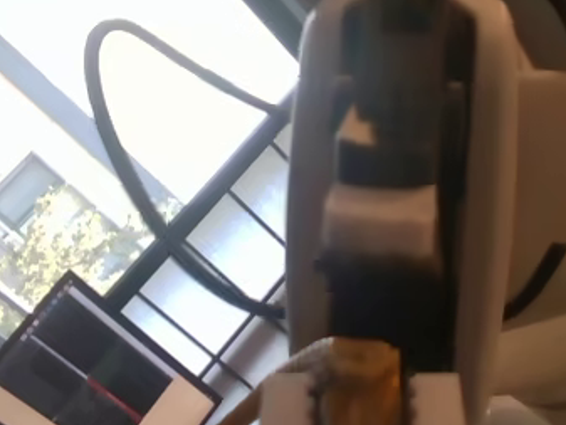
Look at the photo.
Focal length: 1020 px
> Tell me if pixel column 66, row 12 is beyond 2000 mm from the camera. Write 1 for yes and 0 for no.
1
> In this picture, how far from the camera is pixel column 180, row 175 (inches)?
130 in
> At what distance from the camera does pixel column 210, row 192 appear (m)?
3.33 m
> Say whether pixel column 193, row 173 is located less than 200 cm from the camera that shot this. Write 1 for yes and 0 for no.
0
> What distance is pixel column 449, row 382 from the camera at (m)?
0.13 m
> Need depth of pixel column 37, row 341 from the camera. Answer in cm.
200 cm
